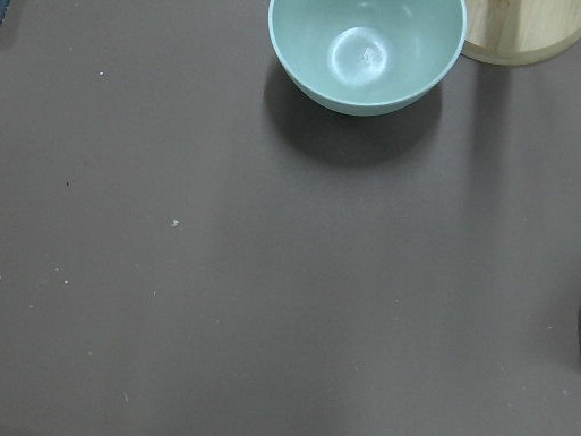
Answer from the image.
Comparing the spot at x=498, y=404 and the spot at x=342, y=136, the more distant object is the spot at x=342, y=136.
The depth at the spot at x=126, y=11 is 0.436 meters.
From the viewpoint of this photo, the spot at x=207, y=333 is 0.370 meters away.
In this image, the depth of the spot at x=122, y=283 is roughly 0.383 meters.
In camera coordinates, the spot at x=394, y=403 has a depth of 0.349 meters.
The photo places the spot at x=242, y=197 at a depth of 0.391 meters.
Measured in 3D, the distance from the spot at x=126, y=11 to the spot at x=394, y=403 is 0.368 meters.
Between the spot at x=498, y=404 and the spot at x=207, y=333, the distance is 0.204 meters.
